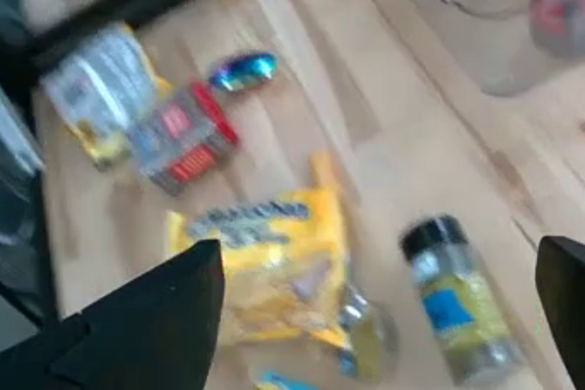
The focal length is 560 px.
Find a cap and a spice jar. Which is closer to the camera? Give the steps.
Cap: pixel (437, 230), depth ≈ 36.6 cm
Spice jar: pixel (478, 346), depth ≈ 32.3 cm
Comparison: 32.3 < 36.6
Answer: spice jar
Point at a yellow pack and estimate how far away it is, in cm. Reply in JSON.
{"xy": [281, 235], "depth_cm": 40.9}
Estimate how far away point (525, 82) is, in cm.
44.7
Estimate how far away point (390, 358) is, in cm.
37.6
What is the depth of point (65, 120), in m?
0.543
